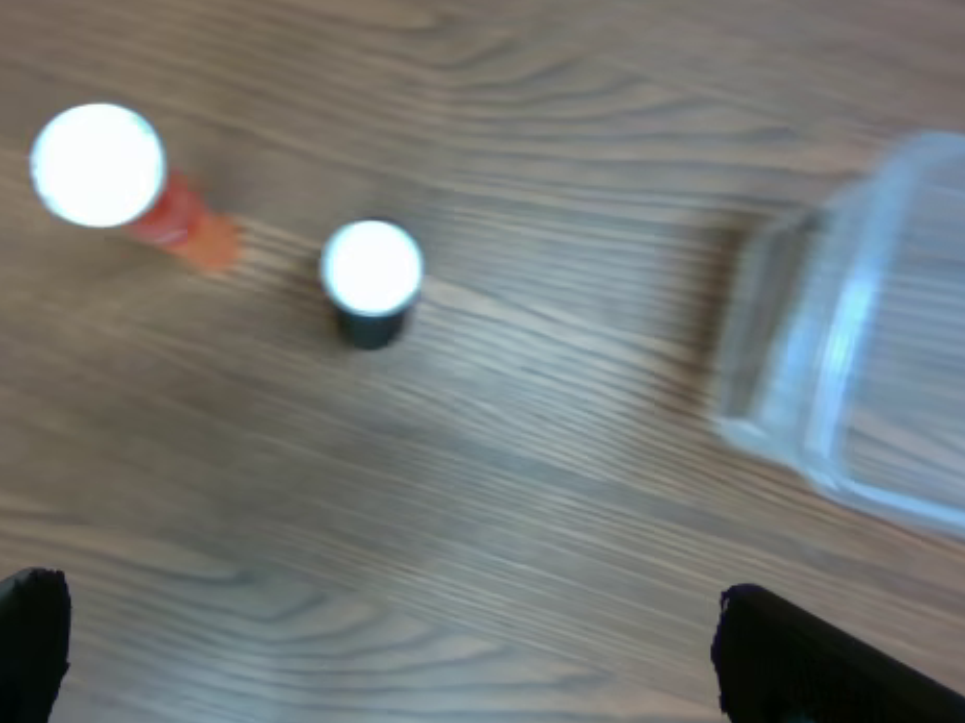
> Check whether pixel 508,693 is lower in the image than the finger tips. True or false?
true
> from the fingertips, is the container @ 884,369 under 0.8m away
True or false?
true
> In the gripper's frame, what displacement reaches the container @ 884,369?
right: 0.244m / down: 0.074m / forward: 0.227m
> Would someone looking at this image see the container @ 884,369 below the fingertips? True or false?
false
